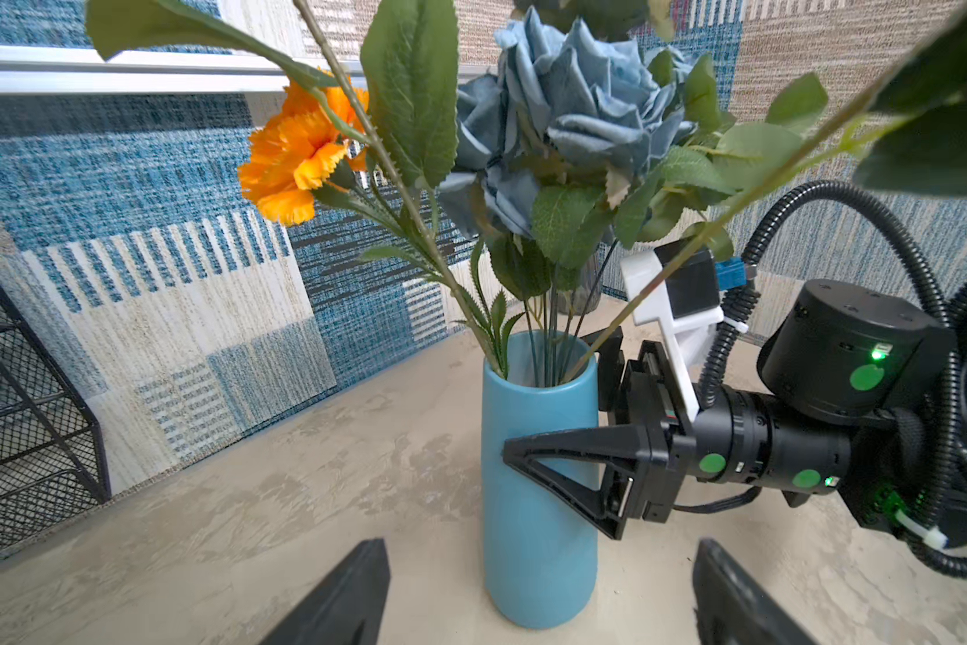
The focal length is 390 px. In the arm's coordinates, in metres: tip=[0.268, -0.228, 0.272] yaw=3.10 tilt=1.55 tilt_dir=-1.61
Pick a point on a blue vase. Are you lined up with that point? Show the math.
Blue vase: pixel (530, 580)
Where the gripper would land if lowered straight down: below the picture
Offset right in the picture ≈ -0.010 m
Offset up in the picture ≈ 0.118 m
Picture right, in the arm's axes = (cos(yaw), sin(yaw)) = (cos(3.10), sin(3.10)) = (-0.999, 0.042)
Picture up, in the arm's axes = (-sin(yaw), cos(yaw)) = (-0.042, -0.999)
Move = offset right × picture right + offset up × picture up = -0.010 × (-0.999, 0.042) + 0.118 × (-0.042, -0.999) = (0.005, -0.118) m
Goal = tip + move = (0.268, -0.228) + (0.005, -0.118) = (0.273, -0.346) m
Distance to move = √(0.005² + (-0.118)²) = 0.118 m
Lined up (within 0.02 m)? 0.118 ≥ 0.02, so no
